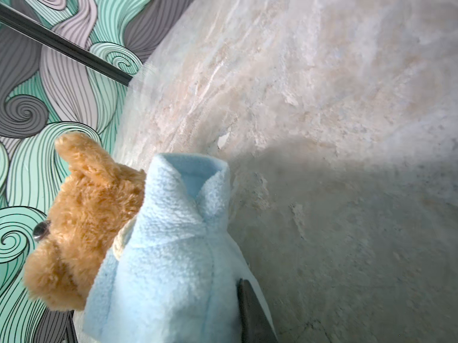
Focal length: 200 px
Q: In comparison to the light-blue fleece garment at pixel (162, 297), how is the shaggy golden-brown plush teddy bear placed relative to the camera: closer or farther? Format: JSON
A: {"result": "farther"}
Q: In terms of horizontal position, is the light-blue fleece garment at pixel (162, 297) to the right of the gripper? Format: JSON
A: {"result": false}
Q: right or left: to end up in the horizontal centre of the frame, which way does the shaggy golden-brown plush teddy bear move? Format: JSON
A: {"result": "right"}
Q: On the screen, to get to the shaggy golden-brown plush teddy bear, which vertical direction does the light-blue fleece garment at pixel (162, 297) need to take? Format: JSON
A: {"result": "up"}
